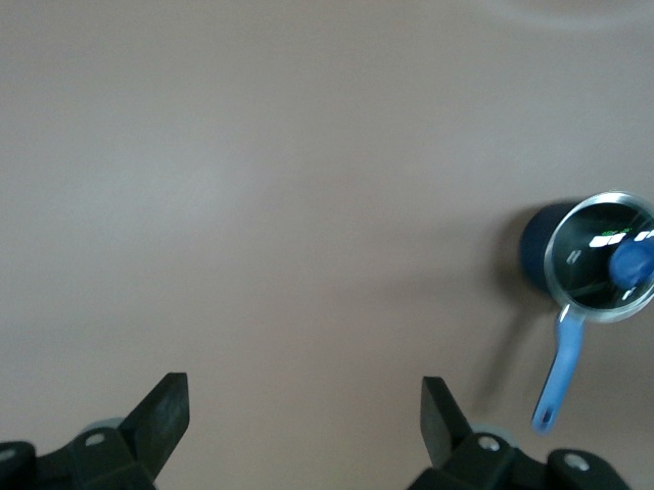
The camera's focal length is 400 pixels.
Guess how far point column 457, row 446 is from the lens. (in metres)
0.111 metres, roughly.
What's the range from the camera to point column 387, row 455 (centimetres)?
Roughly 64.3 centimetres.
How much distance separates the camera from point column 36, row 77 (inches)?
22.3 inches, roughly.
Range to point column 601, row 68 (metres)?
Roughly 0.594 metres from the viewpoint.
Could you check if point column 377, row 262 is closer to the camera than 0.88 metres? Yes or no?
yes
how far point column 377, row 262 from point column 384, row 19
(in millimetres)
My estimate is 359 millimetres.
